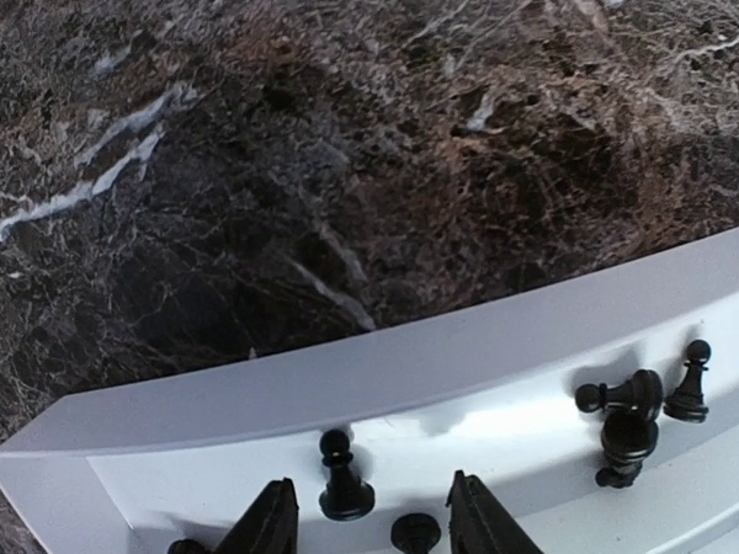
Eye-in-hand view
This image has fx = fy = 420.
### Check whether pixel (0, 344) lies at a greater depth than pixel (221, 4). Answer yes or no.
yes

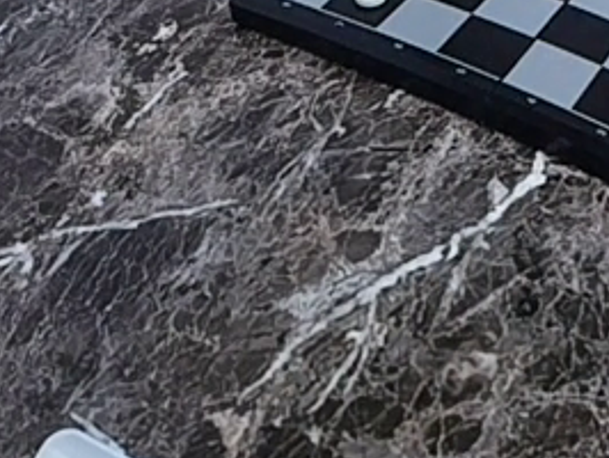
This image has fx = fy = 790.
### Check whether pixel (232, 241) lies at a greater depth than pixel (154, 431). Answer yes or no.
yes

